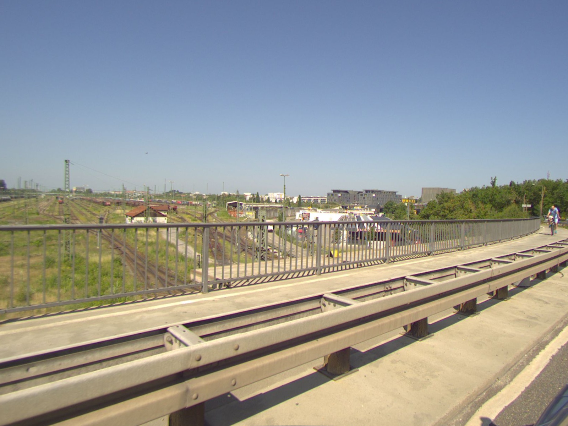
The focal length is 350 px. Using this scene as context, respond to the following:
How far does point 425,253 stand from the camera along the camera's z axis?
398 inches

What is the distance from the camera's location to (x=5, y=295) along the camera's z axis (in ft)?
112

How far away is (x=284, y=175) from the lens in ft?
128

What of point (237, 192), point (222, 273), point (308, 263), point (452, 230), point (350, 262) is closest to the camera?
point (350, 262)

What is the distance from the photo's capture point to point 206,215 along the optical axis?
142 feet

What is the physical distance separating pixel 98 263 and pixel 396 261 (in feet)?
152

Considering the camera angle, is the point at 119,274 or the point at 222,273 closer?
the point at 119,274

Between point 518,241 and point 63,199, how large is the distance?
2096 inches

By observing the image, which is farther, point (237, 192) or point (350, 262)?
point (237, 192)

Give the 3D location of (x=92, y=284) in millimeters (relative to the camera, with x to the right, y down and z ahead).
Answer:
(-19859, 7118, 37307)

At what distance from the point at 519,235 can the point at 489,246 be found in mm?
6184

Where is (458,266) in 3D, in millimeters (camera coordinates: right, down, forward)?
(4061, 1200, 8071)

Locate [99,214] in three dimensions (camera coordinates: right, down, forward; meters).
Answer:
(-33.27, 0.30, 64.76)

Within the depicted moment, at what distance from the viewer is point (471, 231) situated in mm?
11817

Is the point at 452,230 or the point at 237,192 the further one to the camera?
the point at 237,192

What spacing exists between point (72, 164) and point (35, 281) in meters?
17.8

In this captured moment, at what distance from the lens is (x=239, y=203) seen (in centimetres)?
6473

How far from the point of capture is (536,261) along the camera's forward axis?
5.92 metres

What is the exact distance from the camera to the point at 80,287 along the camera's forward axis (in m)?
36.4

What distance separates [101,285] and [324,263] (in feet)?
110

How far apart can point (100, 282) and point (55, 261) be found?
17.1 metres

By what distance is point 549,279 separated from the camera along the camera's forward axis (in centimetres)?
706

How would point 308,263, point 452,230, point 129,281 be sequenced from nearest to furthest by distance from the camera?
point 308,263 → point 452,230 → point 129,281
